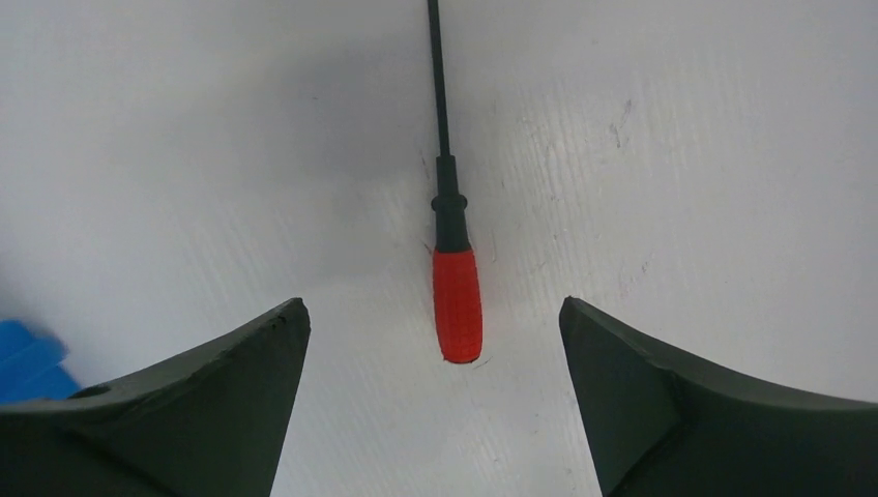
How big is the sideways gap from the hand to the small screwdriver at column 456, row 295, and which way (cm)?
right by 0.9 centimeters

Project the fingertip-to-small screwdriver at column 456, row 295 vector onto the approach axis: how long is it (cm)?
about 3.8 centimeters

